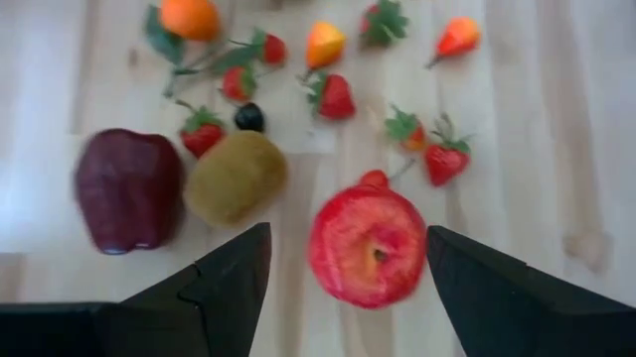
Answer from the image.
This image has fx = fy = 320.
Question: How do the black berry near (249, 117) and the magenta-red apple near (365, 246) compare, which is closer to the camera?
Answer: The magenta-red apple.

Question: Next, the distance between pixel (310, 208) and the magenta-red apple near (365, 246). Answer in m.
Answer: 0.078 meters.

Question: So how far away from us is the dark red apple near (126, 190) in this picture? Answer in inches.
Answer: 7.7 inches.

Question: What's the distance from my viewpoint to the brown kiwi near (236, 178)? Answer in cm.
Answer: 20.4 centimeters.

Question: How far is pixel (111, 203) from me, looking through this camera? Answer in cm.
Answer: 19.5 centimeters.

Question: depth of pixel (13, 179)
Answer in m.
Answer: 0.255 meters.

